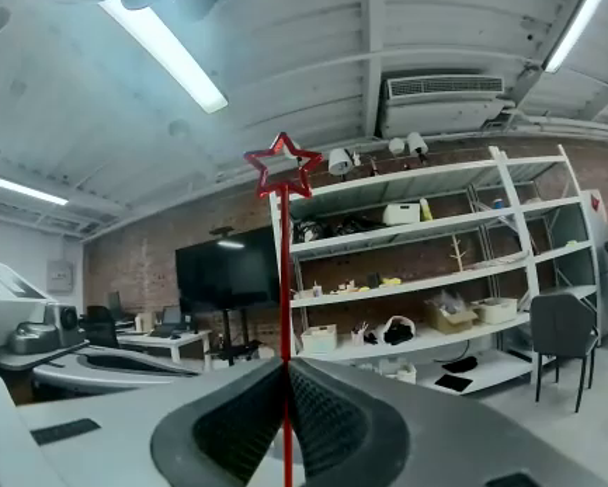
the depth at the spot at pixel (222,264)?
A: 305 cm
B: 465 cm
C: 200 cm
C

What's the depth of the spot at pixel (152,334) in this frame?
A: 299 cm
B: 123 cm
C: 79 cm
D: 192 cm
D

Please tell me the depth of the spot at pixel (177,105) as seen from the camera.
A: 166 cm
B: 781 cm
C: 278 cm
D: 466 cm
A

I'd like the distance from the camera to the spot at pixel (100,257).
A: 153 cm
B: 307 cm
B

